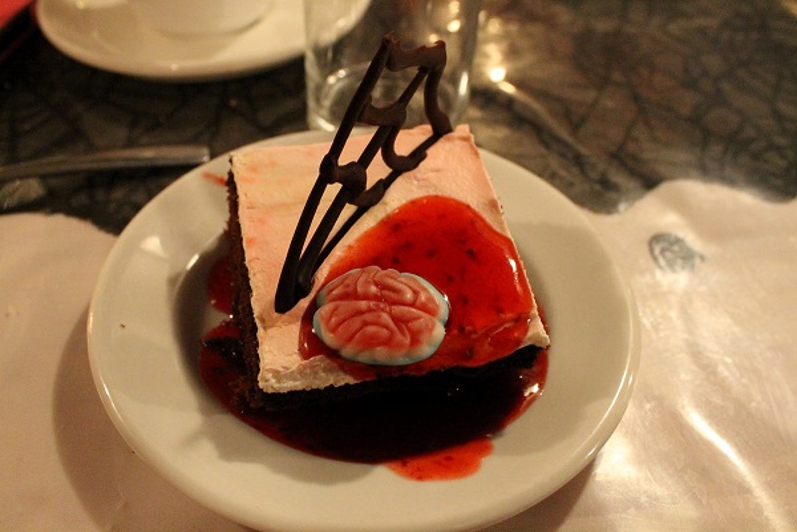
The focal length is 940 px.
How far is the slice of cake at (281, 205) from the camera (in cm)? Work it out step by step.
Endpoints: (240, 265), (508, 229)
True span ~ 8.6 cm
Apparent span = sqrt((508 - 240)**2 + (265 - 229)**2) = 270 px
Depth = focal length * true span / apparent span = 940 * 8.6 / 270 = 29.9 cm
